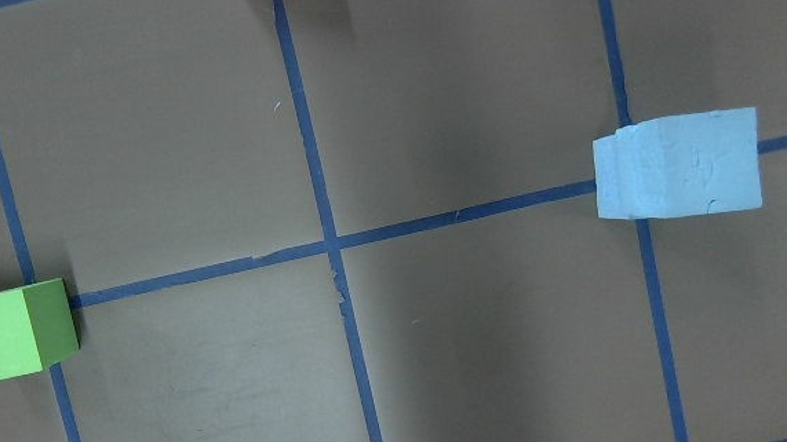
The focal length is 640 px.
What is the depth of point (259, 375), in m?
0.516
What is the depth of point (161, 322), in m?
0.514
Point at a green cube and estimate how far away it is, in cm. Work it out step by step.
Location: (10, 333)
Opposite edges: (1, 291), (22, 373)
Size in pixels = sqrt((22 - 1)^2 + (373 - 291)^2) = 85 px
Physical size: about 6.0 cm
Depth = focal length * physical size / size in pixels = 640 * 6.0 / 85 = 45.2 cm
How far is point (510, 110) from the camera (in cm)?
49.4
